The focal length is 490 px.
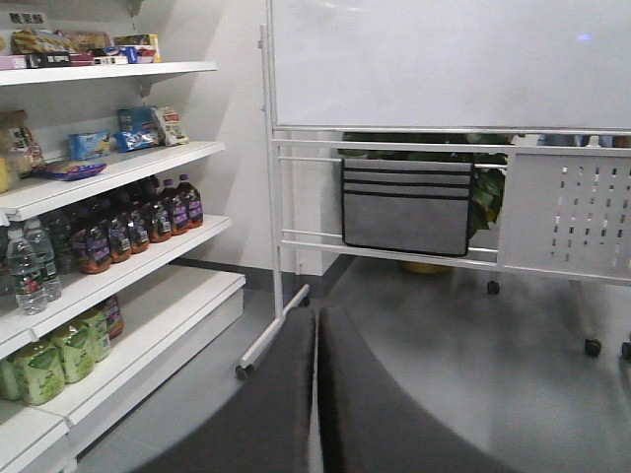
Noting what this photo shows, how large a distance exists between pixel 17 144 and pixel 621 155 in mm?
1646

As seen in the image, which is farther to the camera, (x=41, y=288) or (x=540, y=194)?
(x=540, y=194)

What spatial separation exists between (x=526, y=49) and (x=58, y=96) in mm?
1436

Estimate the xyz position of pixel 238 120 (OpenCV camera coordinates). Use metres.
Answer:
(-0.319, -0.421, 2.047)

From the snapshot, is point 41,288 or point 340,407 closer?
point 340,407

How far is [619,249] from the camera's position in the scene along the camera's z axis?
1342 millimetres

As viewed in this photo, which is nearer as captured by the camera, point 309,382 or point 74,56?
point 309,382

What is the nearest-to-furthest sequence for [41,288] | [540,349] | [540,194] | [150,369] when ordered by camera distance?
[41,288] < [540,194] < [150,369] < [540,349]

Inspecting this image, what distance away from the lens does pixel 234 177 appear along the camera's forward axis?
84.21 inches

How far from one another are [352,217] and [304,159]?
0.351 m

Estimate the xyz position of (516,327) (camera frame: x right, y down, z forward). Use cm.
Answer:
(78.5, 41.7, 190.4)

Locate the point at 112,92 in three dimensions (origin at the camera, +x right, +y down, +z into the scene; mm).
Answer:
(-752, -482, 1835)

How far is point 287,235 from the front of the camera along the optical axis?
2.011m

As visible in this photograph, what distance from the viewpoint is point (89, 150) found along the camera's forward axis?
1.633m

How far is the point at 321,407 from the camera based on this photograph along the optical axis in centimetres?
10.9

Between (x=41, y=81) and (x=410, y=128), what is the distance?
3.157 ft

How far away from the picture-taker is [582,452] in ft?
4.259

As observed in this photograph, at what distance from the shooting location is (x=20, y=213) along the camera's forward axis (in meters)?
1.114

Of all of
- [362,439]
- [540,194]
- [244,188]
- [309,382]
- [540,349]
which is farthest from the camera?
[244,188]

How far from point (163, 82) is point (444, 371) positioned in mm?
1591

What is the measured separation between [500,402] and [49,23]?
1.833 meters

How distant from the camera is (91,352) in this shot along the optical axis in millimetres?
1421

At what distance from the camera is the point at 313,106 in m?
1.545
